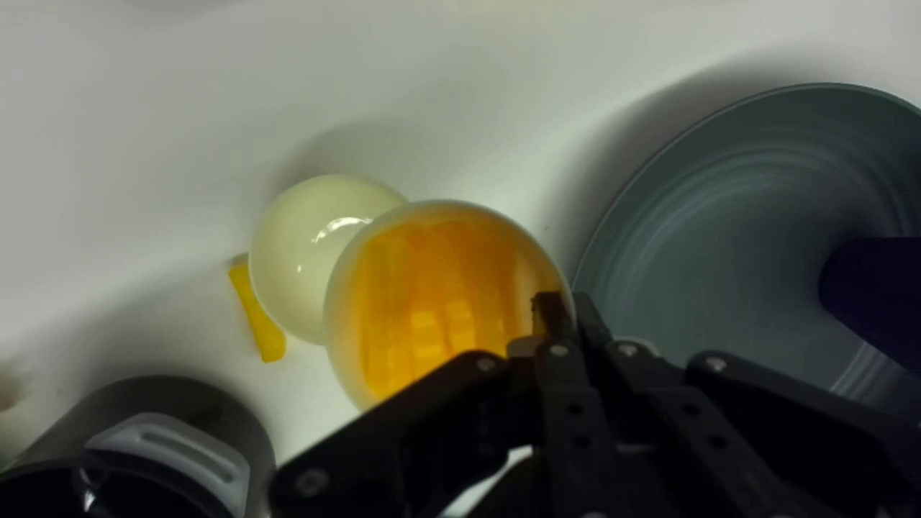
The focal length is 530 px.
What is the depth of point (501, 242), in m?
0.173
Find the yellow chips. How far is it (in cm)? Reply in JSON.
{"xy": [439, 303], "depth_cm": 17.1}
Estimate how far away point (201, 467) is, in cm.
20.5
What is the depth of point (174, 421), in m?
0.205
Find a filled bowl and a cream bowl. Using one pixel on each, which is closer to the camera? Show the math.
Filled bowl: at (535, 263), depth ≈ 17.0 cm
Cream bowl: at (291, 252), depth ≈ 24.7 cm
Compare the depths: 17.0 < 24.7
Closer: filled bowl
